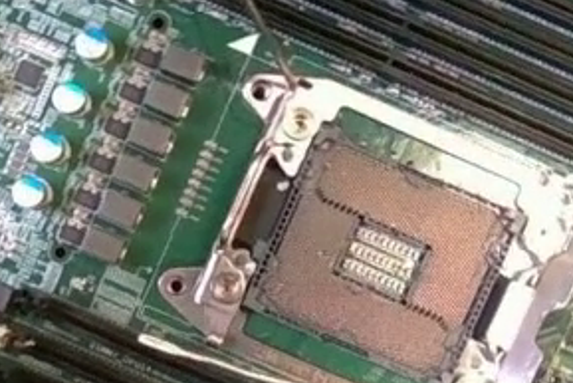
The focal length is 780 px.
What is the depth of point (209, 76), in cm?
20.7
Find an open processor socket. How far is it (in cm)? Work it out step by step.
Position in the image: (377, 249)
Endpoints: (282, 211), (482, 308)
Span in the image = sqrt((482 - 282)**2 + (308 - 211)**2) = 222 px
Actual span ~ 5.9 cm
Depth = focal length * actual span / span in the image = 780 * 5.9 / 222 = 20.7 cm
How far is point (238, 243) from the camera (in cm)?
20.9
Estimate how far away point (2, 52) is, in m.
0.209
